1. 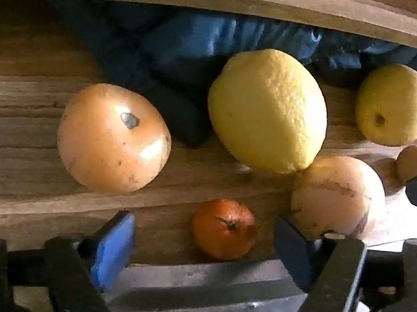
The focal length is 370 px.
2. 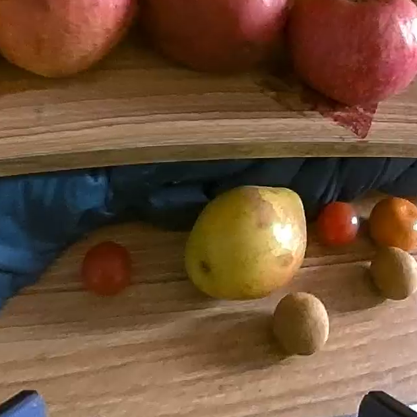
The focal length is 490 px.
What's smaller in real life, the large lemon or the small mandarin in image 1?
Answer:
the small mandarin
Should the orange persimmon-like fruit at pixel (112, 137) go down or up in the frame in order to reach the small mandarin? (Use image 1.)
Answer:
down
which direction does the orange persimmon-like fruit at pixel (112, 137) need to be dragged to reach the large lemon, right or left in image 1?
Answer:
right
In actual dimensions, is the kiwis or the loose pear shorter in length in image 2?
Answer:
the kiwis
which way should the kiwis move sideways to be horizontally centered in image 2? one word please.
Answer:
left
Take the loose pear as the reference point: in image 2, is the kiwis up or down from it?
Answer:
down
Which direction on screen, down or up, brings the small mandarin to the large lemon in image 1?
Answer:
up
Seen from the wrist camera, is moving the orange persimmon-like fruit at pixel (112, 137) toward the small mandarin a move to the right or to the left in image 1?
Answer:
right
